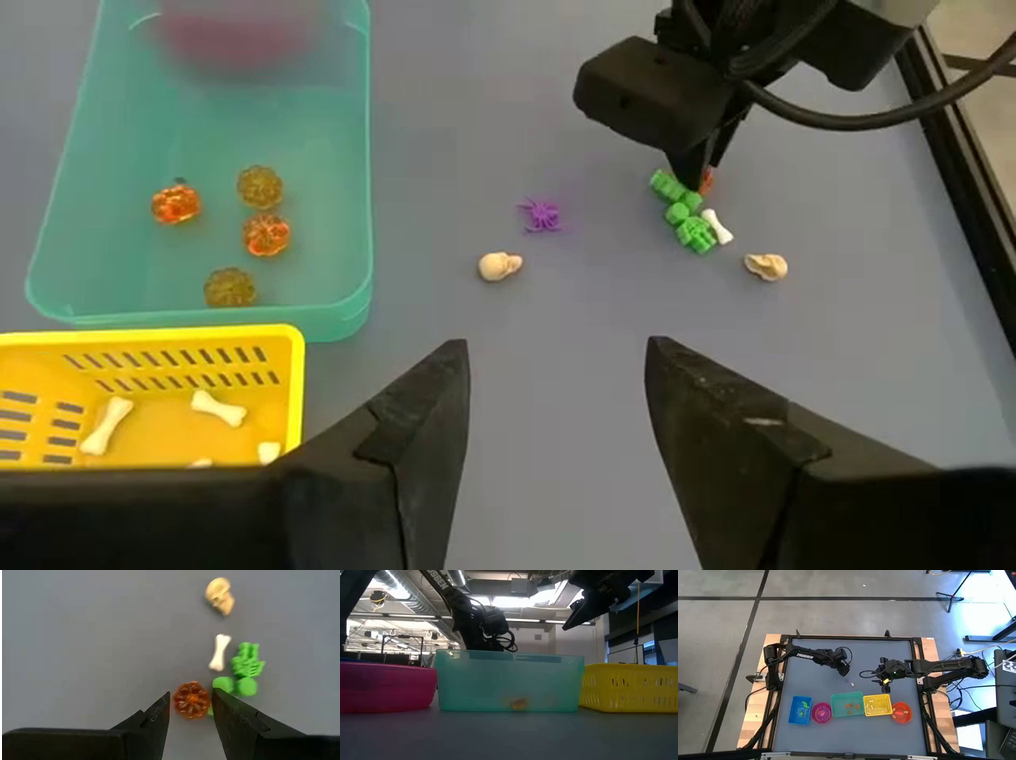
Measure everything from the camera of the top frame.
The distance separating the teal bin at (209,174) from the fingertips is twenty-seven centimetres.
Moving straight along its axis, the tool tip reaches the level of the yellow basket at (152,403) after eleven centimetres.
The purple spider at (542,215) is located twenty-one centimetres from the end effector's fingertips.
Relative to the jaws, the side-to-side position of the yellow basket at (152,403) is eighteen centimetres to the left.
